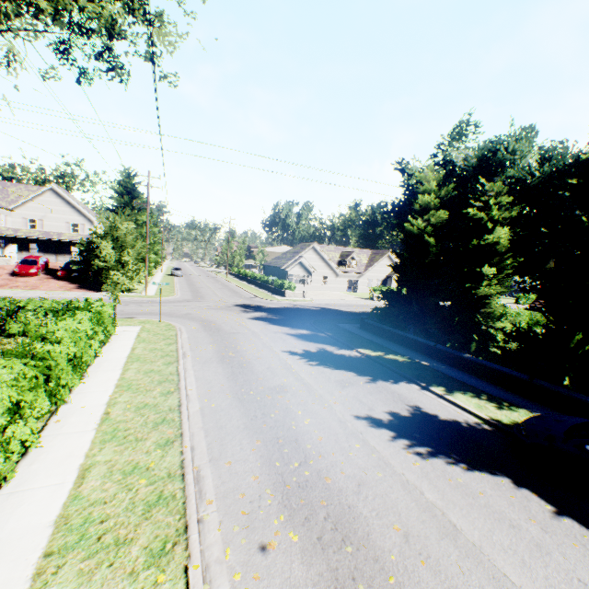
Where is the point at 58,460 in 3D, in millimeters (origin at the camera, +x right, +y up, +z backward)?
(-4853, -3415, -6055)

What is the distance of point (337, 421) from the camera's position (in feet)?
28.2

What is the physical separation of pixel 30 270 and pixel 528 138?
42.4 metres

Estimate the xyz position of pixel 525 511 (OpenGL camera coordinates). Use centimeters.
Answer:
(459, -430, -584)

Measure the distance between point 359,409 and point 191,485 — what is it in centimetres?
556

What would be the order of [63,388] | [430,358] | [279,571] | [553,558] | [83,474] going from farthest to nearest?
[430,358]
[63,388]
[83,474]
[553,558]
[279,571]

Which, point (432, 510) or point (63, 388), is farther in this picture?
point (63, 388)

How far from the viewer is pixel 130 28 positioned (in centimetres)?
1230

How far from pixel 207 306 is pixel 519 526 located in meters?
23.4

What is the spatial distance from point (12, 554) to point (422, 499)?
22.4 ft

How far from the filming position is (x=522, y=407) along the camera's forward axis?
10.4m

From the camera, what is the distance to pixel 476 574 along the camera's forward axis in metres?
4.52

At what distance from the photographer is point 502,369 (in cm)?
1221

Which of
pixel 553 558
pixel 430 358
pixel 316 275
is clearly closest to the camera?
pixel 553 558

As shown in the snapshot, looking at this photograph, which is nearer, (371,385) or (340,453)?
(340,453)

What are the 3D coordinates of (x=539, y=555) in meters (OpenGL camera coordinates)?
(4.10, -4.36, -4.92)

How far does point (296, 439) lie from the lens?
7.59 metres

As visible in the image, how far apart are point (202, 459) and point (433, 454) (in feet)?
18.4

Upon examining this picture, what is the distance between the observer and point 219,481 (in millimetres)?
5980

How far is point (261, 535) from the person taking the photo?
4.90m

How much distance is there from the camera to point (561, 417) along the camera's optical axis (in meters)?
7.69

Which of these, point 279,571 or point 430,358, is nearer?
point 279,571

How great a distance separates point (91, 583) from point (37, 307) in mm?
13762
